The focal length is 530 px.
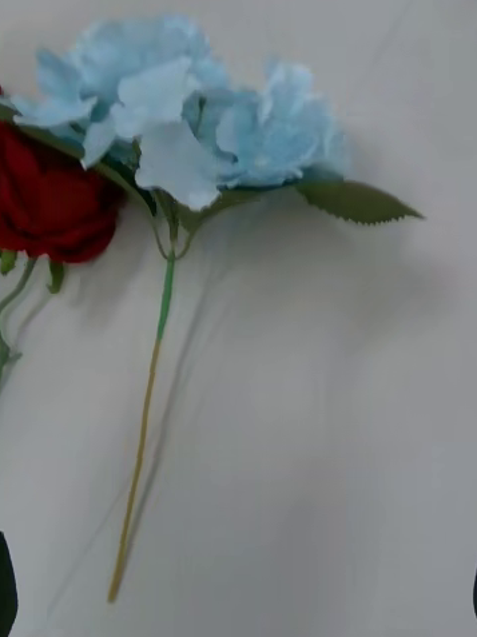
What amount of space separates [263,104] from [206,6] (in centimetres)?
16.8

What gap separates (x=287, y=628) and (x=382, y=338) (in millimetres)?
134

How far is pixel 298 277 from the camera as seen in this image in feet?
0.867

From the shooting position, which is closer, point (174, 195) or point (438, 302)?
point (174, 195)

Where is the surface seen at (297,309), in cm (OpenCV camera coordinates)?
(2.9, -0.5, 26.1)

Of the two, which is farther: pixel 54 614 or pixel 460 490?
pixel 54 614

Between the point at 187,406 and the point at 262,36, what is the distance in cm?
21.8

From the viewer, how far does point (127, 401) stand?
0.292m

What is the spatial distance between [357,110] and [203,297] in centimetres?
12.7

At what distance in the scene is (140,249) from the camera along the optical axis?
30.7 centimetres

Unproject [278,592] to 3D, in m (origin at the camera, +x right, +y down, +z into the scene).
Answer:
(0.018, 0.122, 0.241)

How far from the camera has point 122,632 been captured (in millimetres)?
268

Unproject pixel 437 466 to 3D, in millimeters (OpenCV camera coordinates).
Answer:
(83, 62, 223)

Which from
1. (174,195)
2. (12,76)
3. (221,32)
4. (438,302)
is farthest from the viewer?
(12,76)

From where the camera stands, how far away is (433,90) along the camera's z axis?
0.253 meters

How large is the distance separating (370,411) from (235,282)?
0.095 metres

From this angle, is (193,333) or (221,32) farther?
(221,32)

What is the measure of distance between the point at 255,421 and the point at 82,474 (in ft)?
0.355

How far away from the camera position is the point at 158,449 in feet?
0.913

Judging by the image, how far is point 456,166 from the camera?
242 mm

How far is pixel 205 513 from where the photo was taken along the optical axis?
0.261 metres

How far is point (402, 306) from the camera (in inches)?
9.48

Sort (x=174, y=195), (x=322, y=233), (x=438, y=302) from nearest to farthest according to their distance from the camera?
1. (x=174, y=195)
2. (x=438, y=302)
3. (x=322, y=233)
